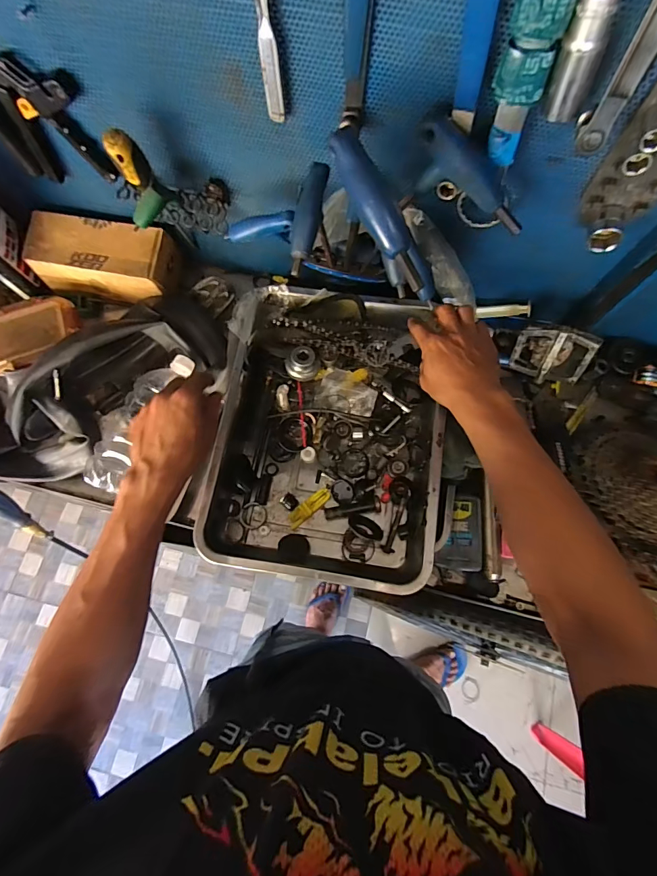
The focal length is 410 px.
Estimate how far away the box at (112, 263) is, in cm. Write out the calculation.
Edges: (22, 249), (180, 272)
Actual span ≈ 25.5 cm
Span in the image = √((180 - 22)² + (272 - 249)²) = 160 px
Distance from the camera = focal length × actual span / span in the image = 410 × 25.5 / 160 = 65.3 cm
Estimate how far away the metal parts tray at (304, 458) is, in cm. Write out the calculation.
Edges: (350, 296), (304, 574)
Actual span ≈ 38.5 cm
Span in the image = √((350 - 304)² + (574 - 296)²) = 282 px
Distance from the camera = focal length × actual span / span in the image = 410 × 38.5 / 282 = 56.0 cm
